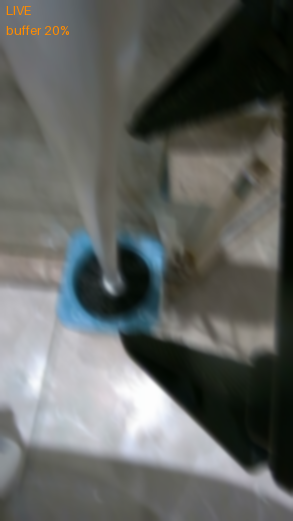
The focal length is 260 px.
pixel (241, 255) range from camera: 47.3 centimetres
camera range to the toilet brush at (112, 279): 25.5 centimetres
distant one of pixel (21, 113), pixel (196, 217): pixel (21, 113)
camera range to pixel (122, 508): 34.0 centimetres
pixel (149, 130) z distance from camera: 11.7 centimetres
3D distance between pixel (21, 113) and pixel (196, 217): 48.5 centimetres
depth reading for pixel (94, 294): 26.7 centimetres
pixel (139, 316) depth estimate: 25.8 centimetres
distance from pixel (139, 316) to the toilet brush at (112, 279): 4.5 centimetres
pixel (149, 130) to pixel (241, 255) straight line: 39.7 centimetres
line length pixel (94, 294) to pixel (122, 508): 30.2 centimetres
